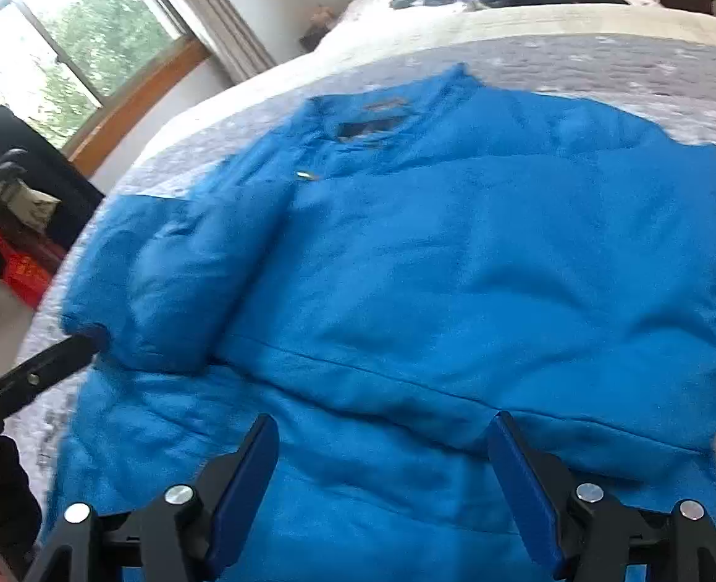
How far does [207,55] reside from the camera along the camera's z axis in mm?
1747

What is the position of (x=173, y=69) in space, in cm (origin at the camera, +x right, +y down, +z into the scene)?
(-99.8, -119.7, 160.7)

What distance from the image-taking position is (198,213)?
25.3 cm

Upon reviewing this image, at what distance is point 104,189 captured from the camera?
1.396m

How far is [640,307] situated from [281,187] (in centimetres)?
22.3

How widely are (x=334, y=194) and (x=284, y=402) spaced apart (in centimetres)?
13.9

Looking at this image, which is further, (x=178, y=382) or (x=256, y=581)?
(x=178, y=382)

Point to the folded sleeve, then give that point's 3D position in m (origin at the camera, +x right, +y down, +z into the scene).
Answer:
(173,281), at (-0.115, -0.008, 0.218)

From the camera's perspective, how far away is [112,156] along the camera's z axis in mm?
1416

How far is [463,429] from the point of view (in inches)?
4.99

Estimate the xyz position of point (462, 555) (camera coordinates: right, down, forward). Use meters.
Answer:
(0.035, 0.092, 0.105)

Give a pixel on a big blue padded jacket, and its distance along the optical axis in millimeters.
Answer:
(476, 269), 165 millimeters

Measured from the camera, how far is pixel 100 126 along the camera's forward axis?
53.00 inches

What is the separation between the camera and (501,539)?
103 mm

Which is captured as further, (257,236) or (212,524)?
(257,236)

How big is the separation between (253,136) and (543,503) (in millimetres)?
496

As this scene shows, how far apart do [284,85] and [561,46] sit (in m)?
0.419

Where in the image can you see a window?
(44, 40)

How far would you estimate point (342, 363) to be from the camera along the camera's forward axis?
0.167 metres

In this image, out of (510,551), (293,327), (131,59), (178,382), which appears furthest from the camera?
(131,59)
